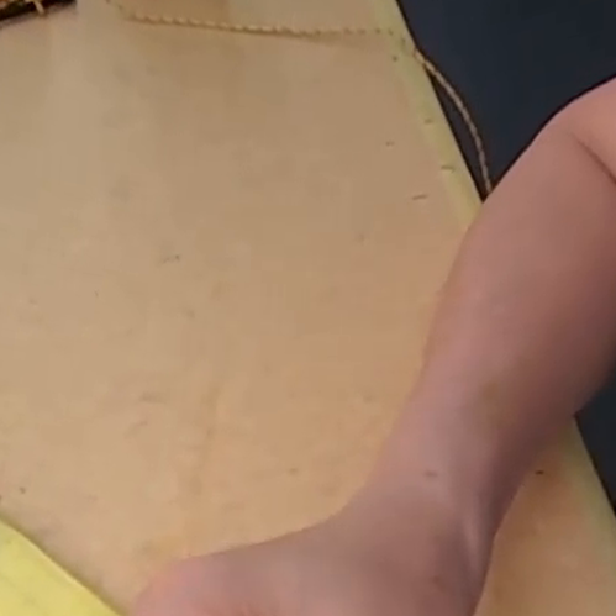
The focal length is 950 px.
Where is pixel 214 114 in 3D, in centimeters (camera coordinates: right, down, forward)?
(-5.2, -10.8, 52.6)

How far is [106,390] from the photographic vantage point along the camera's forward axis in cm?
40.1

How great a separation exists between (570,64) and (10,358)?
39.7 cm

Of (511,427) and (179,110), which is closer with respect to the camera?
(511,427)

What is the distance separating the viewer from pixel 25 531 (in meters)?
0.36

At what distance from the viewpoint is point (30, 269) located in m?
0.44

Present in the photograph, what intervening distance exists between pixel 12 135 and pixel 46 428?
186mm

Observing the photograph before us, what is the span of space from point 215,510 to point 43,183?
204 millimetres

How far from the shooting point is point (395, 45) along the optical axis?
55.2cm

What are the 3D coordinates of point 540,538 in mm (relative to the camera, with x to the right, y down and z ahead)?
(87, 87, 363)

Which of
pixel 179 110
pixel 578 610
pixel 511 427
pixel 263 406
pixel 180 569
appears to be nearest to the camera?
pixel 180 569

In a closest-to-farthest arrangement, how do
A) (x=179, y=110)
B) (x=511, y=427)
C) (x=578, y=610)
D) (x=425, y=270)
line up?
(x=511, y=427) < (x=578, y=610) < (x=425, y=270) < (x=179, y=110)

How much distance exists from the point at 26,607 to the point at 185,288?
16.3cm

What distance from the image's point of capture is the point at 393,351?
42.0 cm

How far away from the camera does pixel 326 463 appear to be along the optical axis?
1.250 feet

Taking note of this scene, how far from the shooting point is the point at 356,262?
0.45 metres

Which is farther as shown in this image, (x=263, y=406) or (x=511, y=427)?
(x=263, y=406)

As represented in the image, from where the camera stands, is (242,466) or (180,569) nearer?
(180,569)

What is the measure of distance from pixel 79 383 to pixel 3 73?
22.0 cm

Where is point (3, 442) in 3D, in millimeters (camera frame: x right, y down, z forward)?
(-123, 54, 383)

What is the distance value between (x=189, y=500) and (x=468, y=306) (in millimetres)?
131

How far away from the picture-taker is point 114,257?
0.45 meters

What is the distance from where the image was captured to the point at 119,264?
445 mm
